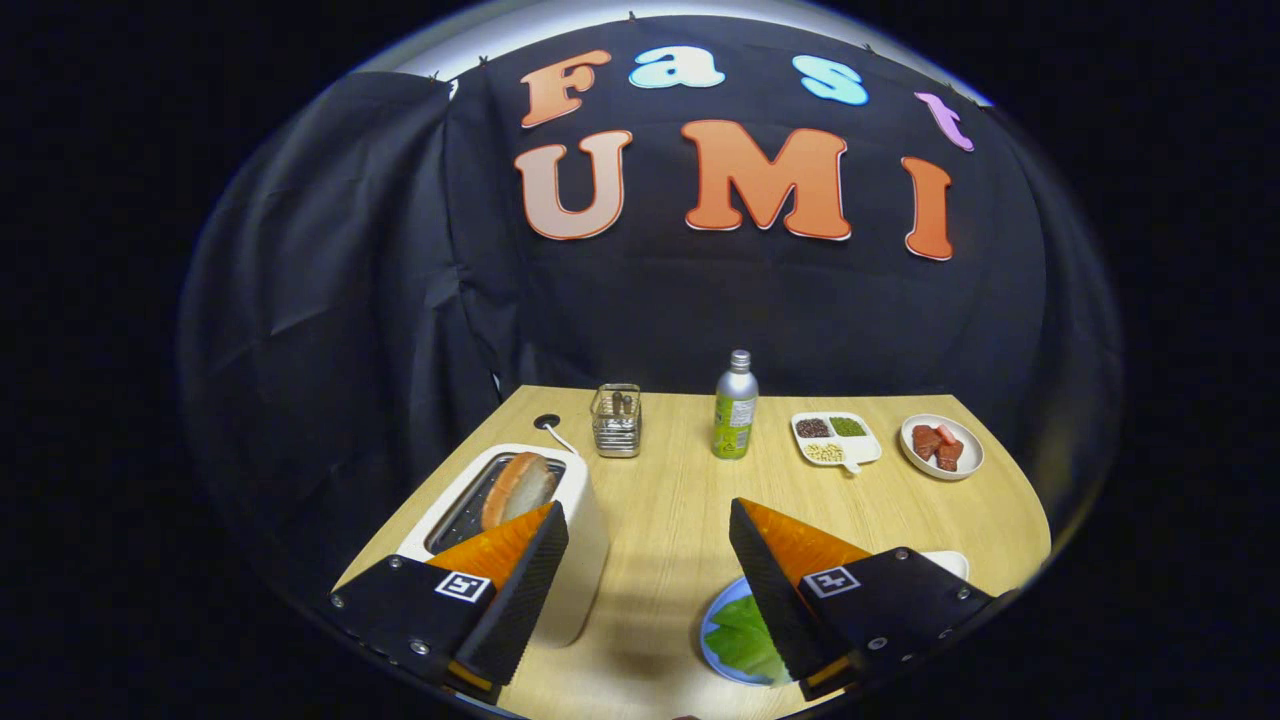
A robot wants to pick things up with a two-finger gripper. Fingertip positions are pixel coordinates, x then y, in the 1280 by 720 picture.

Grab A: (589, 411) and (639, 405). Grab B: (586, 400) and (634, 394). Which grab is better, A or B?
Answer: A

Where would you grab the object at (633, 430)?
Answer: [[587, 410], [640, 408]]

